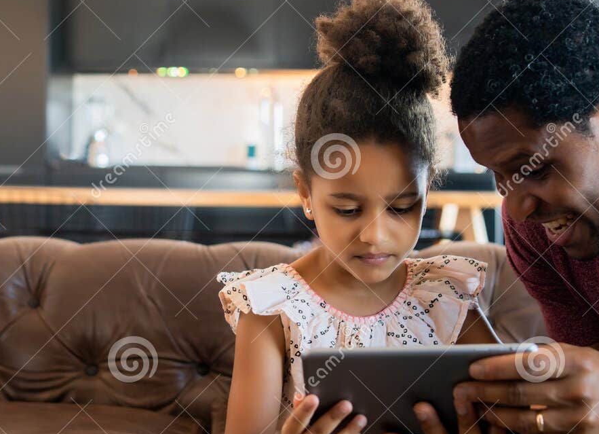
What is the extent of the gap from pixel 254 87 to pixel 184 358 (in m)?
4.23

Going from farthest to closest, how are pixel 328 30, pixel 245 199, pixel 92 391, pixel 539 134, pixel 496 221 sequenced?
pixel 496 221 > pixel 245 199 > pixel 92 391 > pixel 328 30 > pixel 539 134

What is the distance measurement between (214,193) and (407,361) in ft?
9.85

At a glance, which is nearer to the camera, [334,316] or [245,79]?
[334,316]

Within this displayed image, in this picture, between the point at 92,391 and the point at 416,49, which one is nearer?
the point at 416,49

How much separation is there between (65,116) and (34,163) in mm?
396

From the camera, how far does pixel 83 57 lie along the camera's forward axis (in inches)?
215

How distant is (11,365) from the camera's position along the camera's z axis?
5.69 feet

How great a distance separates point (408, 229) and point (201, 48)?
4.49 metres

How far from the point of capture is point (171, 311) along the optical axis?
1.75 m

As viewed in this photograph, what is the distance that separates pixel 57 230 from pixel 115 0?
210 centimetres

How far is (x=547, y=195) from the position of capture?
41.3 inches

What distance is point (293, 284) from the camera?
1201mm

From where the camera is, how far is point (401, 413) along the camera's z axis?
0.94 metres

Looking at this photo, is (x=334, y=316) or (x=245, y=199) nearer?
(x=334, y=316)

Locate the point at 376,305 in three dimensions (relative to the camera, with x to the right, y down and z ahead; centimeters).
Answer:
(10, 12, 122)

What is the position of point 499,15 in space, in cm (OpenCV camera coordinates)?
(22, -22, 106)

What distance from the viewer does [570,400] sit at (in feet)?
2.99

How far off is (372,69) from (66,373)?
3.04 feet

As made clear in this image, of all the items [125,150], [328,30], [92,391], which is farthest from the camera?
[125,150]

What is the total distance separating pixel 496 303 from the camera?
68.2 inches

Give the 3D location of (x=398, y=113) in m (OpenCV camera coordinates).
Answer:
(0.12, -0.13, 1.16)

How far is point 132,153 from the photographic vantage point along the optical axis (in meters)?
5.76
